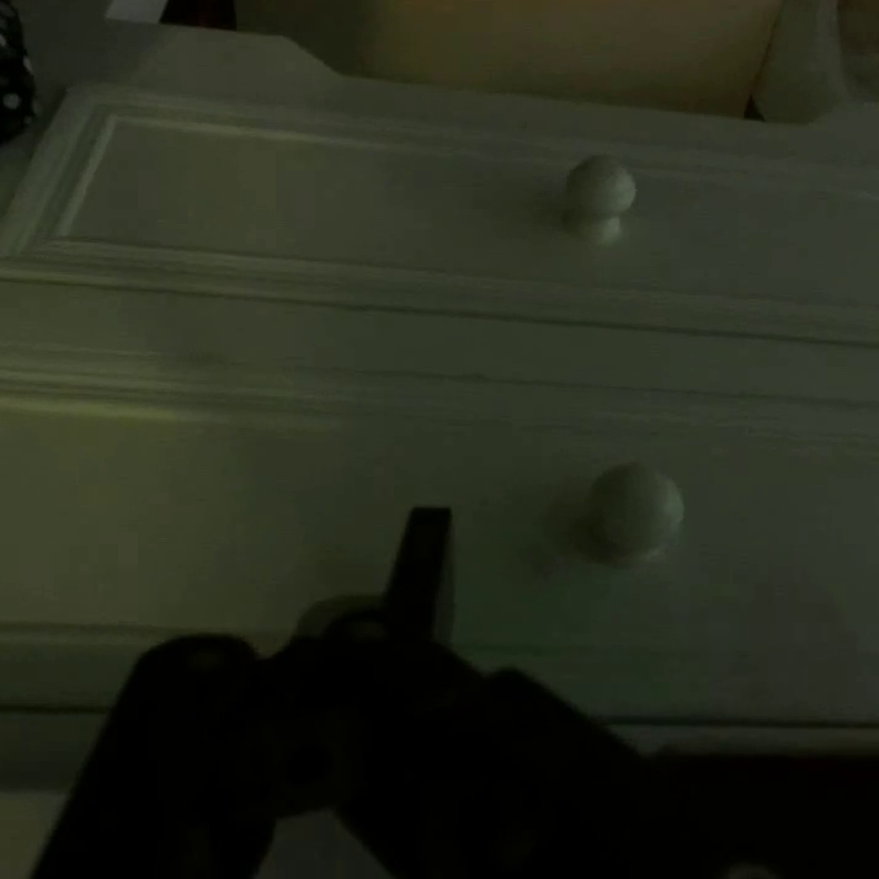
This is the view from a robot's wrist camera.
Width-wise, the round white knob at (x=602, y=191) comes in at 0.018 m.
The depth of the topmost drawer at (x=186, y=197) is 0.236 m.
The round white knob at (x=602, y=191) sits 0.239 m from the camera.
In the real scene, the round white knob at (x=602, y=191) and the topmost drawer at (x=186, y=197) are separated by 0.109 m, point to point.
